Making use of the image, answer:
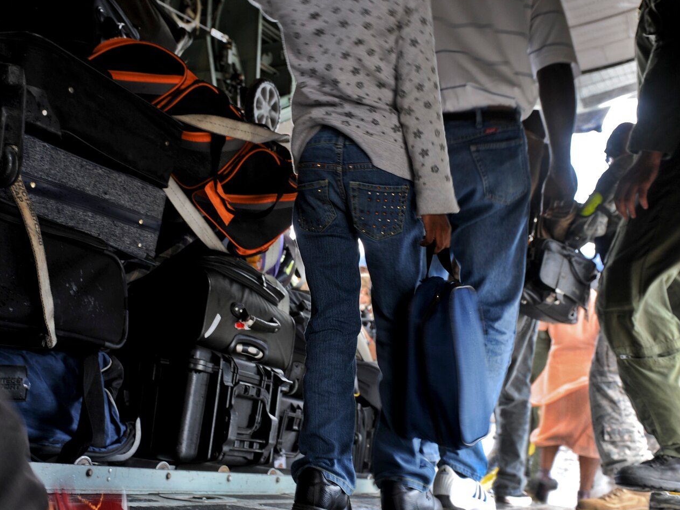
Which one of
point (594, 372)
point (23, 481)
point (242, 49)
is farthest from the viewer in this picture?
point (242, 49)

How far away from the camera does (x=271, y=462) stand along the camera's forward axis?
9.37 feet

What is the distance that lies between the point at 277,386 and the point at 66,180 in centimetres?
126

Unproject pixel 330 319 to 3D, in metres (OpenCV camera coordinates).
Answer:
(-0.03, 0.17, 1.82)

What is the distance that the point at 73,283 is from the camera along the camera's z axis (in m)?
1.85

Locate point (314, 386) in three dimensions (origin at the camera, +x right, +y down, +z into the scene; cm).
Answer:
(-7, 33, 177)

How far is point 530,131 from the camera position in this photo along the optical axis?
308 centimetres

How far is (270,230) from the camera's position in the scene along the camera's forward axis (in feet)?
8.63

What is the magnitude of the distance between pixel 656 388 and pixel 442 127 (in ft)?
3.58

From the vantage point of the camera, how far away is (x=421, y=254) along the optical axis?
200 centimetres

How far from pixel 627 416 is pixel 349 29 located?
2173 millimetres

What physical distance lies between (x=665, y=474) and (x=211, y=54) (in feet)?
14.0

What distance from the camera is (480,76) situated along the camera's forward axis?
7.31ft

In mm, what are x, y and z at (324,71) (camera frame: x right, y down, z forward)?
(-41, -468, 1822)

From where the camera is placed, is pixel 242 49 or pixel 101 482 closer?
pixel 101 482

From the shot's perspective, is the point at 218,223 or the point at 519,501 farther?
the point at 519,501

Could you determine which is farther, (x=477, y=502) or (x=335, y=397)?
(x=477, y=502)

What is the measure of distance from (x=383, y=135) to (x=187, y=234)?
98 cm

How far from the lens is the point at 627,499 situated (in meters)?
2.73

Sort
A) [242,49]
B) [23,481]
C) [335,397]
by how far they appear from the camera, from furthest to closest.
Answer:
1. [242,49]
2. [335,397]
3. [23,481]

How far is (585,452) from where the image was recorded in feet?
13.7

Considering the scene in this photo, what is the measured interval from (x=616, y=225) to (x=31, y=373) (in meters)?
2.55

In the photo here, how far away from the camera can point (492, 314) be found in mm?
2168
